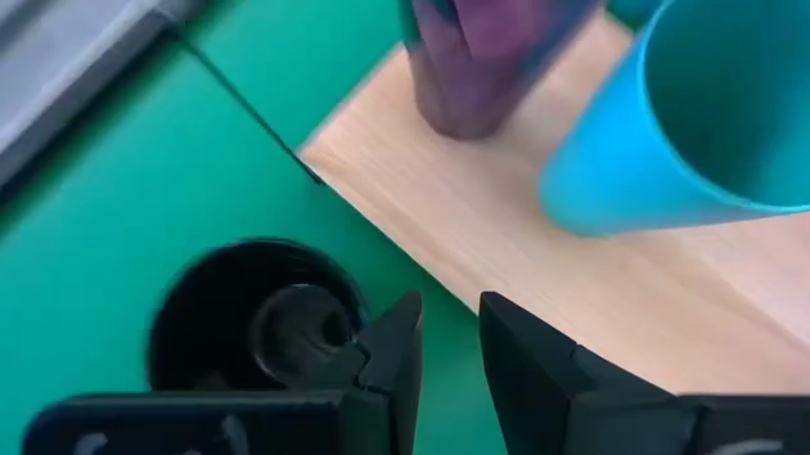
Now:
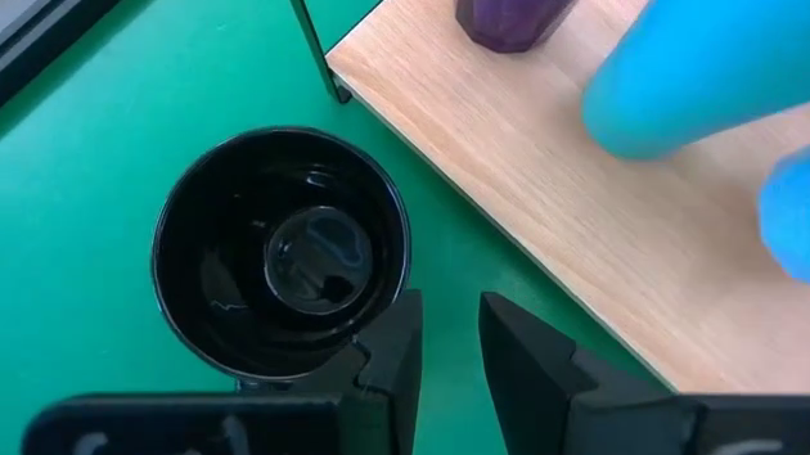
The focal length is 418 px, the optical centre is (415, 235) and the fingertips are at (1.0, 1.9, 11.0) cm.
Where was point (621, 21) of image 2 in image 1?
[573, 105]
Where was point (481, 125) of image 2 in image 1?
[443, 209]
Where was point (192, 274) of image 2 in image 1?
[183, 358]
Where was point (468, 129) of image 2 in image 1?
[431, 213]
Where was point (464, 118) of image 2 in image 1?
[427, 204]
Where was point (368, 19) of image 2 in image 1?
[337, 116]
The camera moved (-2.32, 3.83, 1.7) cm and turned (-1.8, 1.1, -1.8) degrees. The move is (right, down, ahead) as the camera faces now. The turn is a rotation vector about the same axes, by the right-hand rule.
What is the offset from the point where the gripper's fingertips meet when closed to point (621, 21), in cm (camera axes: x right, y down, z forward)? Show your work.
Match in image 1: (573, 105)
Lens distortion: small
Corrected for the turn = (573, 105) rotated by (1.8, -1.1, 1.8) degrees = (570, 96)
Disparity in y = 96 - 21 = 75 px
Pixels from centre = 96 - 235 = -139 px
Depth = (focal length * move down - pixels from centre * move ahead) / disparity = (418 * 3.83 - (-139) * 1.7) / 75 = (1600.94 - (-236.3)) / 75 = 1837.24 / 75 = 24.5 cm
Right of the camera ≈ 12.3 cm
Down from the camera ≈ -12.7 cm
Offset = (right, down, depth) - fingertips = (12.3, -12.7, 24.5) - (1.0, 1.9, 11.0) = (11.3, -14.6, 13.5) cm
Between the fingers? no
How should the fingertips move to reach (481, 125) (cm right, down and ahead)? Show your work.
Match in image 1: (443, 209)
Lens distortion: small
Corrected for the turn = (443, 209) rotated by (1.8, -1.1, 1.8) degrees = (436, 197)
Disparity in y = 197 - 125 = 72 px
Pixels from centre = 197 - 235 = -38 px
Depth = (focal length * move down - pixels from centre * move ahead) / disparity = (418 * 3.83 - (-38) * 1.7) / 72 = (1600.94 - (-64.6)) / 72 = 1665.54 / 72 = 23.1 cm
Right of the camera = (x - centre x) * depth / focal length = (481 - 415) * 23.1 / 418 = 3.6 cm
Down from the camera = (y - centre y) * depth / focal length = (125 - 235) * 23.1 / 418 = -6.1 cm
Offset = (right, down, depth) - fingertips = (3.6, -6.1, 23.1) - (1.0, 1.9, 11.0) = (2.6, -8.0, 12.1) cm
Between the fingers? no
